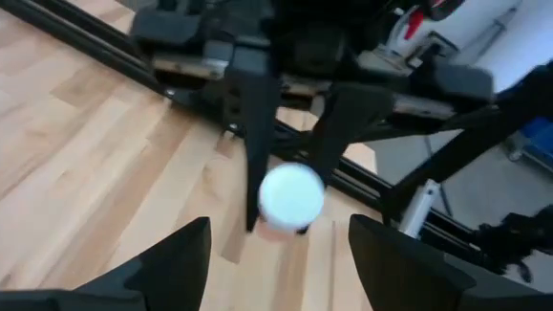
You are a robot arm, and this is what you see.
**Question:** How far do I need to slide sideways to line up with the white cap located at (290, 192)? Use centimetres. Answer in JSON. Count left as positive.
**Answer:** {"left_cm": -0.6}

**Question:** To aim straight at the white cap located at (290, 192), how far up or down in the gripper's frame should the gripper travel? Use centimetres. Answer in JSON. Use signs: + is down.
**Answer:** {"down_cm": -0.6}

